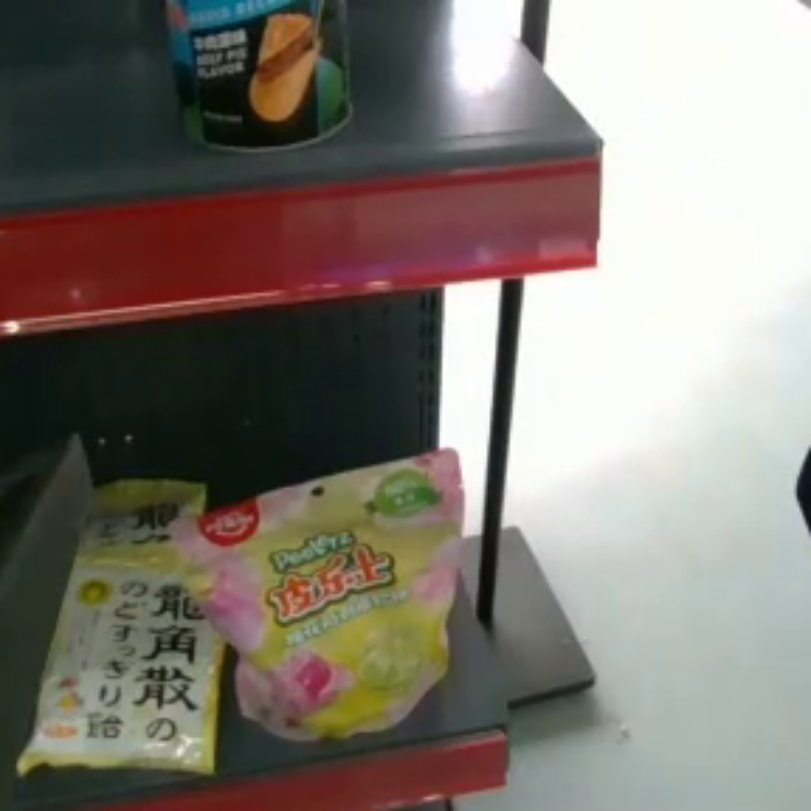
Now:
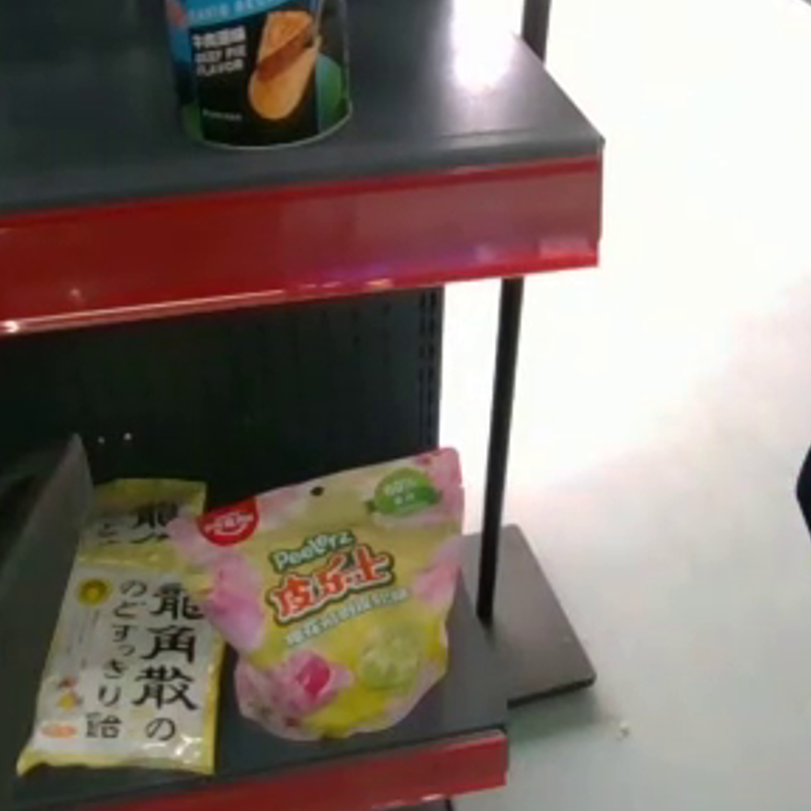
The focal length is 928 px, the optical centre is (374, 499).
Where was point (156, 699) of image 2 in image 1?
[157, 700]
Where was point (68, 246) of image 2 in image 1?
[70, 247]
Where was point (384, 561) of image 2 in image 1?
[384, 562]
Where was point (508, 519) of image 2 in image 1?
[508, 520]
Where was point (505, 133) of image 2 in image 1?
[504, 135]
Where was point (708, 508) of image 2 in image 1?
[707, 508]
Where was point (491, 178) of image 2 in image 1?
[490, 179]
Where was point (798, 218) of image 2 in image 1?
[796, 219]
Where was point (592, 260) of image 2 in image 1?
[591, 261]
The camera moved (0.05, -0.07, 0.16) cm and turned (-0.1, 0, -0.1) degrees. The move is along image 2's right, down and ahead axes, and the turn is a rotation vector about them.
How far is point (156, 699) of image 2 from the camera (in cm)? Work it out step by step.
Same point in image 1: (157, 700)
Lens distortion: small
Corrected for the turn = (157, 700) rotated by (0.1, 0, 0.1) degrees = (157, 698)
Shift in x = 157 − 156 = 1 px, too small to triangulate
Depth by eye ≈ 64.2 cm
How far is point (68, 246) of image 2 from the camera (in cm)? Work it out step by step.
Same point in image 1: (70, 247)
Lens distortion: small
Corrected for the turn = (70, 247) rotated by (0.1, 0, 0.1) degrees = (70, 245)
Shift in x = 70 − 68 = 2 px, too small to triangulate
Depth by eye ≈ 31.4 cm
